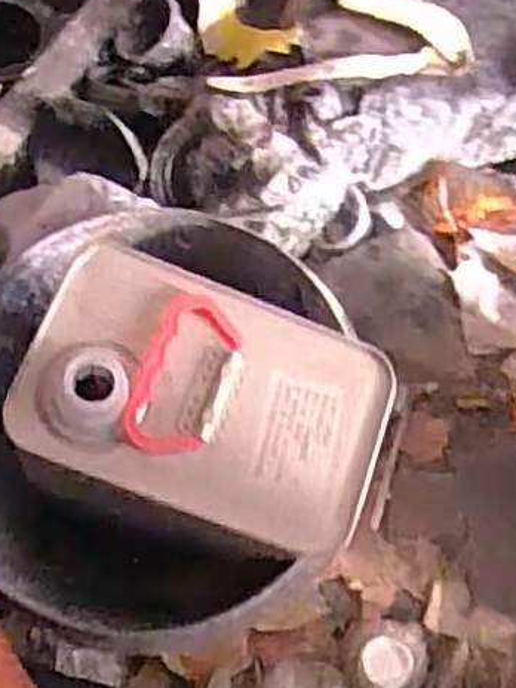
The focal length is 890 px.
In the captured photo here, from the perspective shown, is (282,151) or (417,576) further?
(417,576)

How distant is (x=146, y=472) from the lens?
440 mm

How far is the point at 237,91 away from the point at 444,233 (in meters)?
0.24

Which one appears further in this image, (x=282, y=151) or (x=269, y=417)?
(x=282, y=151)

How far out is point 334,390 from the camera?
456 millimetres

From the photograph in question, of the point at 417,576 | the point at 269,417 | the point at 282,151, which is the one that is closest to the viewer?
the point at 269,417

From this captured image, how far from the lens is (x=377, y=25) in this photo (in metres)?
0.72

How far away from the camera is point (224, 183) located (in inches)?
27.54

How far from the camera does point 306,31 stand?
29.27 inches

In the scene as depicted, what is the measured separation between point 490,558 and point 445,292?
0.23m

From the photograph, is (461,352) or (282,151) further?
(461,352)

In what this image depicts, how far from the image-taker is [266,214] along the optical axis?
2.290 feet

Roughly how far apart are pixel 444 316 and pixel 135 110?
328mm

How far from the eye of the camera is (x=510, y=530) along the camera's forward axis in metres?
0.77

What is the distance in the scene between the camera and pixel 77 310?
0.45m

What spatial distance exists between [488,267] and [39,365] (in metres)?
0.50

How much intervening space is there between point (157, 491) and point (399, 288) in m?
0.42

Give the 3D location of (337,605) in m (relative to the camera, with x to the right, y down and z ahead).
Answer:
(0.065, 0.209, 0.739)

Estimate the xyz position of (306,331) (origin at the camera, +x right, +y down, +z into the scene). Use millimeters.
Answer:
(25, -8, 460)

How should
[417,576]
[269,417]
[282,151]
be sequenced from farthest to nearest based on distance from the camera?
[417,576] > [282,151] > [269,417]

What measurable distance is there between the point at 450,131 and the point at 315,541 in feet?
1.40

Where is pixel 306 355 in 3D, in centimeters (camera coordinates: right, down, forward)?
(2.5, 0.4, 45.7)

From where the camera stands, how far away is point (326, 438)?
17.91 inches
